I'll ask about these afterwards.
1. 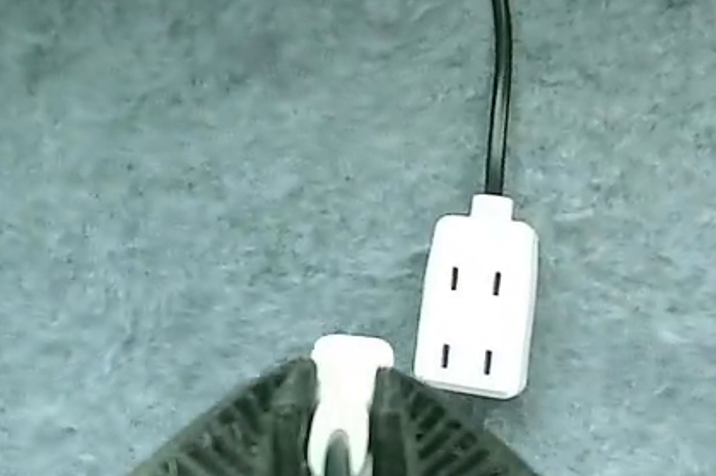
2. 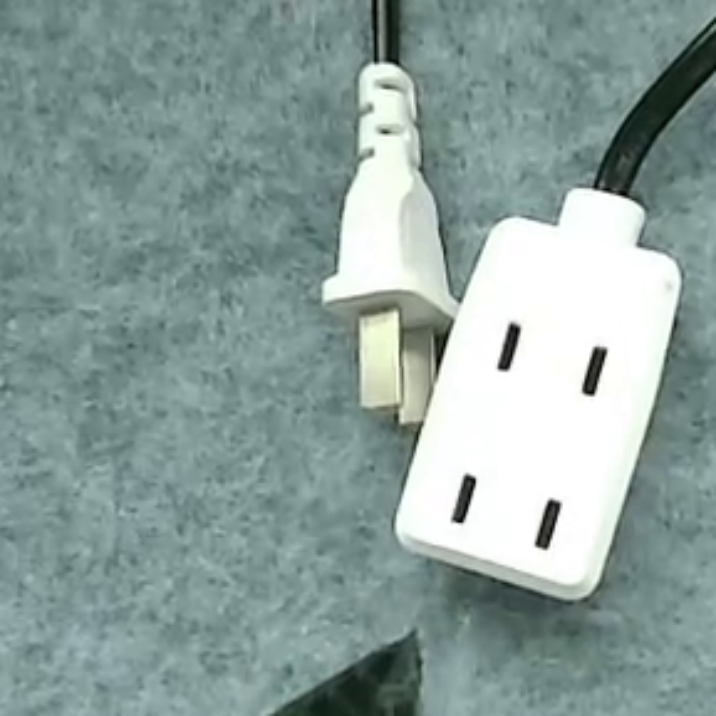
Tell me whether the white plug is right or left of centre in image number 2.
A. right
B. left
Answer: A. right
